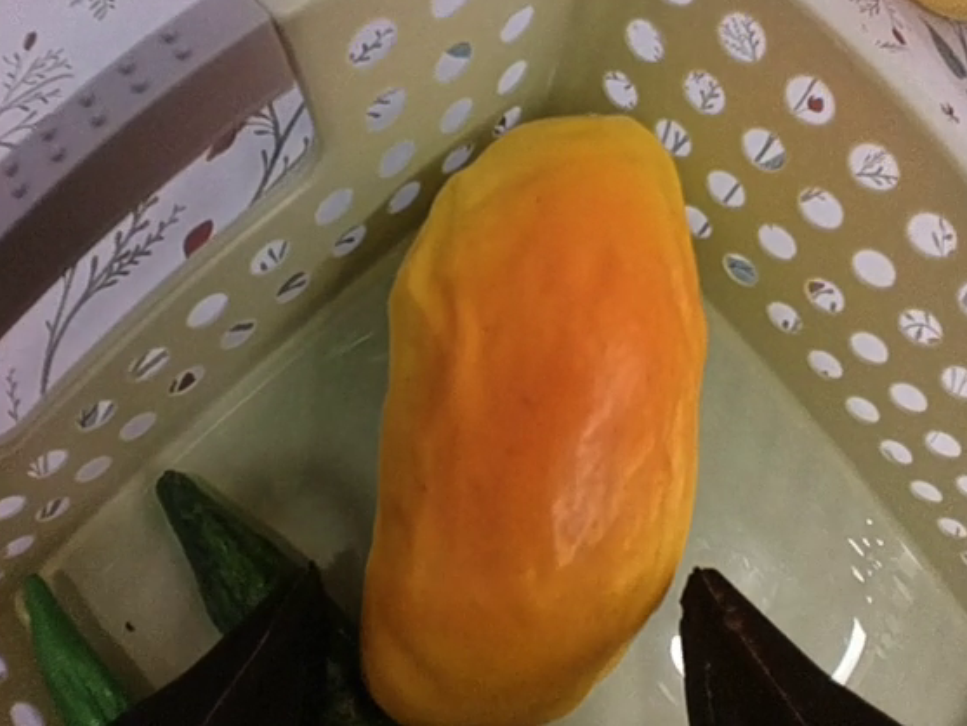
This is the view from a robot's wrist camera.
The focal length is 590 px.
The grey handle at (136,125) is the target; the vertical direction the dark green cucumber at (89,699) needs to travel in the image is up.
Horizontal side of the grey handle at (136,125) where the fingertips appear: right
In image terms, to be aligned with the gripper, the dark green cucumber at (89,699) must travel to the right.
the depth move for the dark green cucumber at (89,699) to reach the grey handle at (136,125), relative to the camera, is closer
